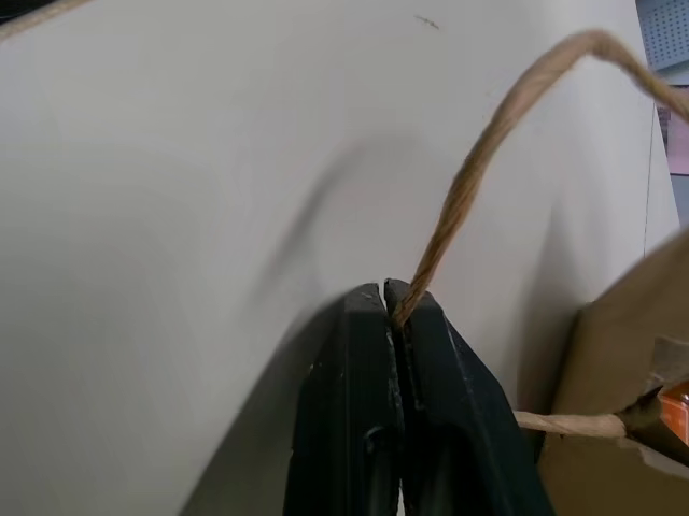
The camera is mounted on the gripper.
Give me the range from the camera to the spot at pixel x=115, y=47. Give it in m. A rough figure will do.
0.07 m
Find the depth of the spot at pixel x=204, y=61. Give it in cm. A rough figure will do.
7 cm
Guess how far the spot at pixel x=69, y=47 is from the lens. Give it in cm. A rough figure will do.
6 cm
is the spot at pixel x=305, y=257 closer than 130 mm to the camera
Yes
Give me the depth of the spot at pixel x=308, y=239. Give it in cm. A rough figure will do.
9 cm
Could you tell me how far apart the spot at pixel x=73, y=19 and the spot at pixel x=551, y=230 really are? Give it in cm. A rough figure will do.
18 cm
